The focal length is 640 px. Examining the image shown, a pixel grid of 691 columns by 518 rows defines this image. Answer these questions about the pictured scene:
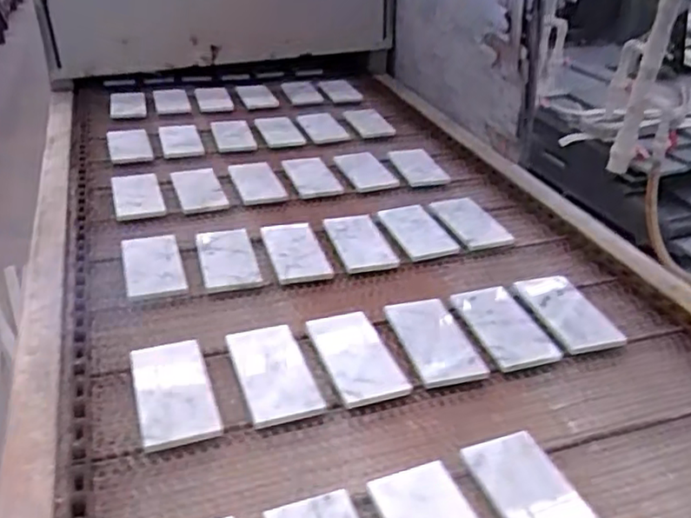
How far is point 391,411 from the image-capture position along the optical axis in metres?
0.746

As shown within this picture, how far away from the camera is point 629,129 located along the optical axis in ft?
8.587

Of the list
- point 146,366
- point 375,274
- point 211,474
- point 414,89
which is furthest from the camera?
point 414,89

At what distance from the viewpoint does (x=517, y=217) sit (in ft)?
4.013

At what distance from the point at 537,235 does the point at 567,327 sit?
0.297 metres

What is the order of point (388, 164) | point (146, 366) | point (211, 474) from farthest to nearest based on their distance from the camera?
point (388, 164) → point (146, 366) → point (211, 474)

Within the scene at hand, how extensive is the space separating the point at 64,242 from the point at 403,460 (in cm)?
66.9

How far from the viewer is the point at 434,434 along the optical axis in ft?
2.341

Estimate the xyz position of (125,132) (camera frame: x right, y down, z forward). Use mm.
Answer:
(-519, -299, 1508)

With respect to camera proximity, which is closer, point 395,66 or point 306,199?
point 306,199

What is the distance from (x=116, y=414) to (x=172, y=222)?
48.4 cm

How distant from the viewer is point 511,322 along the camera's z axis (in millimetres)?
899

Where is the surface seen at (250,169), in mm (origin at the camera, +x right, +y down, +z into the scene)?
(-199, -189, 1340)

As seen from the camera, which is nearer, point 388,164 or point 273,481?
point 273,481

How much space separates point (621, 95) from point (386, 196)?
1.835m

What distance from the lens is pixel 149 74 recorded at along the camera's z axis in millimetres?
1901

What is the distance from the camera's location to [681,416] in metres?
0.753

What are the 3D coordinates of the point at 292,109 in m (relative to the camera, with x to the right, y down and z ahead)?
(-0.151, -0.427, 1.818)

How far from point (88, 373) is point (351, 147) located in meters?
0.946

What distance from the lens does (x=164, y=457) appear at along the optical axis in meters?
0.666

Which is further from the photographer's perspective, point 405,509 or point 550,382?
point 550,382

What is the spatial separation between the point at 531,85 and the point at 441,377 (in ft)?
2.698

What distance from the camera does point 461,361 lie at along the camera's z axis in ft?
2.569
